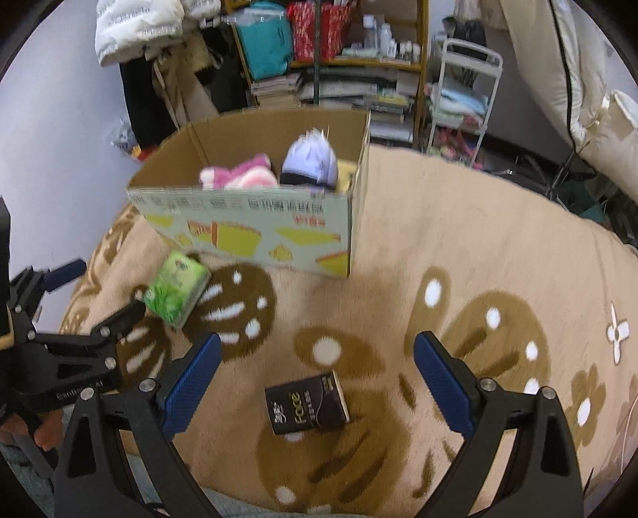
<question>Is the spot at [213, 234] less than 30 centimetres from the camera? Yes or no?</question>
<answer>yes</answer>
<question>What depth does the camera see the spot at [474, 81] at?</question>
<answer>Roughly 60.8 centimetres.</answer>
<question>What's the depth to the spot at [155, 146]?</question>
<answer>Its depth is about 81.3 centimetres.</answer>
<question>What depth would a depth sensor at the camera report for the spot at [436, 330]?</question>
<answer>Approximately 21.4 centimetres.</answer>
